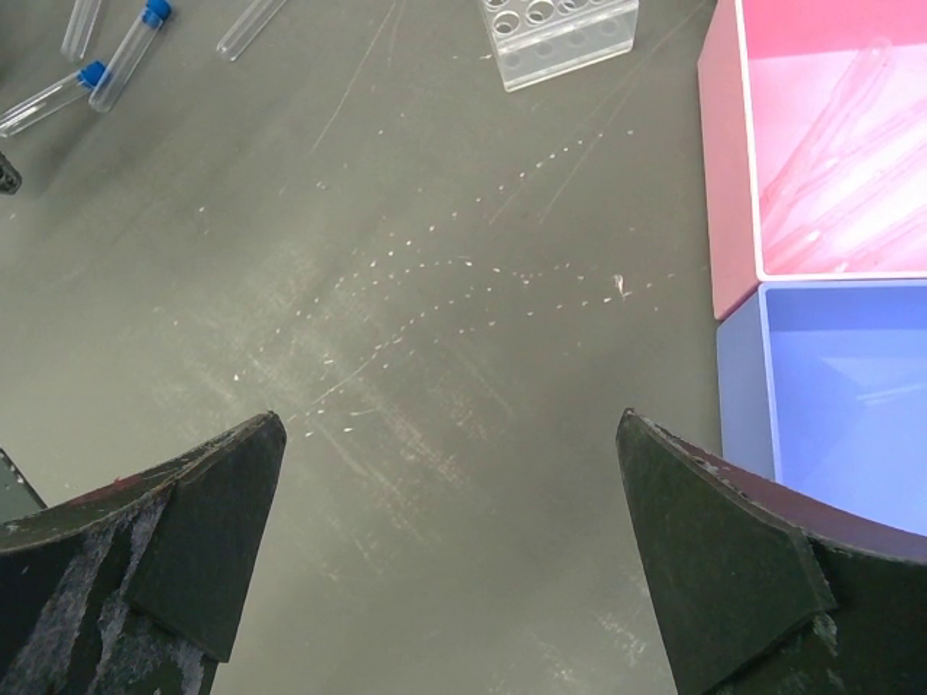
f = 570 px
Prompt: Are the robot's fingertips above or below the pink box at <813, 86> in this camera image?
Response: below

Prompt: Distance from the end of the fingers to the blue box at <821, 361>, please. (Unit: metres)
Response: approximately 0.212 metres

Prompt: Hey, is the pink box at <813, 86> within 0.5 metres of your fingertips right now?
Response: yes

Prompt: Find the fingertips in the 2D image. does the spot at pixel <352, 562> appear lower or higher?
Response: lower

